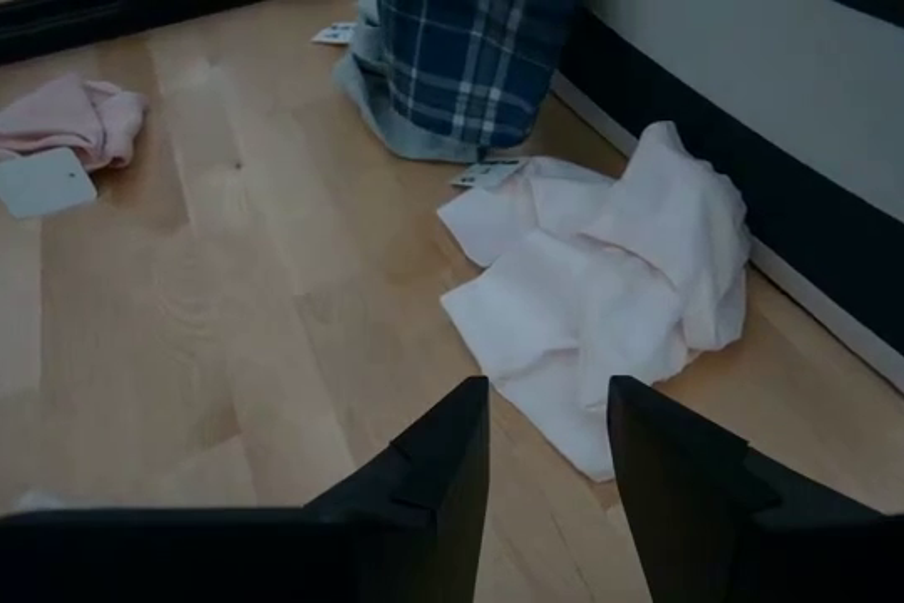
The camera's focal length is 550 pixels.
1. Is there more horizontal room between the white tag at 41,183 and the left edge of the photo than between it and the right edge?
no
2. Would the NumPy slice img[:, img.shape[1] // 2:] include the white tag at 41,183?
no
